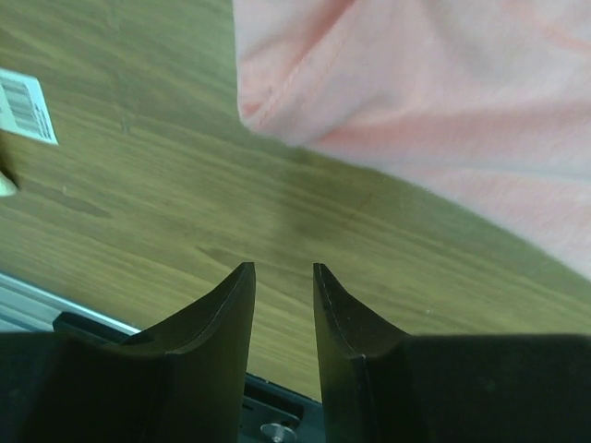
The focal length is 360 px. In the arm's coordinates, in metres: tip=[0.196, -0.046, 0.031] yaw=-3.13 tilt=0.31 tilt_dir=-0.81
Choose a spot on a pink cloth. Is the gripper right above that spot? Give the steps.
Pink cloth: at (460, 97)
Where the gripper would land: (294, 238)
Offset right in the image ≈ 0.055 m
Offset up in the image ≈ 0.068 m
Image right, in the arm's axes = (cos(yaw), sin(yaw)) = (cos(-3.13), sin(-3.13)) = (-1.000, -0.012)
Image up, in the arm's axes = (-sin(yaw), cos(yaw)) = (0.012, -1.000)
Move = offset right × image right + offset up × image up = 0.055 × (-1.000, -0.012) + 0.068 × (0.012, -1.000) = (-0.054, -0.069) m
Goal = tip + move = (0.196, -0.046) + (-0.054, -0.069) = (0.142, -0.115) m
Distance to move = √((-0.054)² + (-0.069)²) = 0.088 m
Lined up (within 0.02 m)? 0.088 ≥ 0.02, so no
